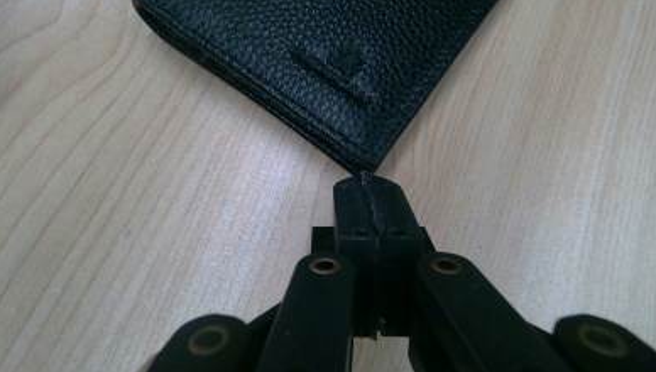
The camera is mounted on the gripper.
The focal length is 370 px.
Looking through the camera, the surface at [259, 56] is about 114 mm away.
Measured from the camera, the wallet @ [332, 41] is 117 mm away.
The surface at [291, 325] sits 56 mm from the camera.
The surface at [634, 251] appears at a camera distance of 120 mm.
